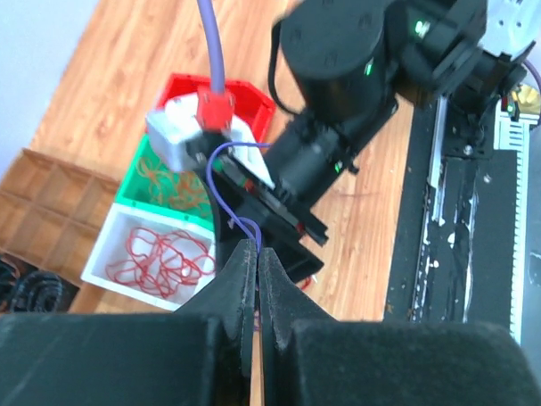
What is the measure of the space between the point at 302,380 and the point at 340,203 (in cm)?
57.4

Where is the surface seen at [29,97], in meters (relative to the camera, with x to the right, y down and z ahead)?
(-0.469, -0.205, 0.729)

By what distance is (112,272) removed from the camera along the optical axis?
0.581 metres

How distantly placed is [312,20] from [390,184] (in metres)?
0.416

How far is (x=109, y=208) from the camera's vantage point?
0.657m

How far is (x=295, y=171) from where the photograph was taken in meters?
0.278

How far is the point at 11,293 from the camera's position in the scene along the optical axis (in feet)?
1.827

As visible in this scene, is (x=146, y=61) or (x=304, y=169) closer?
(x=304, y=169)

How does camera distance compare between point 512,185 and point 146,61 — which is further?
point 146,61

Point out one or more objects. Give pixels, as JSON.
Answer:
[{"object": "purple cable", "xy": [209, 169]}]

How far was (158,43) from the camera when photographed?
2.564ft

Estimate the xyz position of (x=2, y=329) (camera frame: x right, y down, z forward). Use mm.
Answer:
(-24, 11, 33)

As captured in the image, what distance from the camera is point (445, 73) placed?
0.267 meters

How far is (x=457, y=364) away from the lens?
0.032 m

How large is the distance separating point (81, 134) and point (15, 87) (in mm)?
140

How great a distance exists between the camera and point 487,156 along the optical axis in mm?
580

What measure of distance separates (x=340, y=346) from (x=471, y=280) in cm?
56.7

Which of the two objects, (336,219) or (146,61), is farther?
(146,61)
